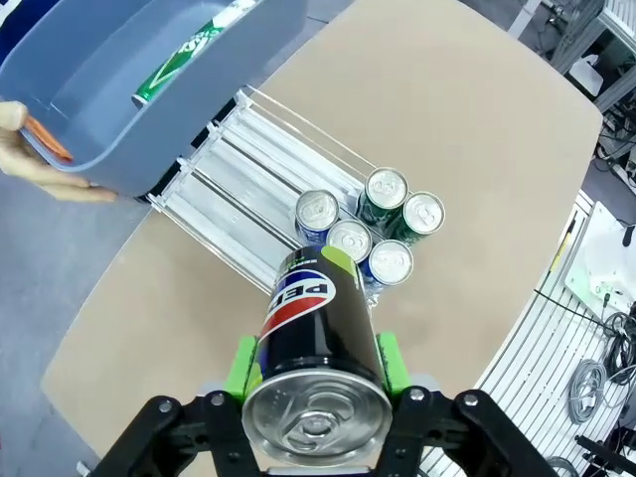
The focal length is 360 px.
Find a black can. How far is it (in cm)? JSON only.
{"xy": [316, 409], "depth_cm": 10.4}
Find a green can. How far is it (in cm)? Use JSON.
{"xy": [422, 216], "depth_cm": 40.9}
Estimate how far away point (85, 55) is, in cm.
30.4
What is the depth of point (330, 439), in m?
0.109
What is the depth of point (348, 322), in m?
0.126
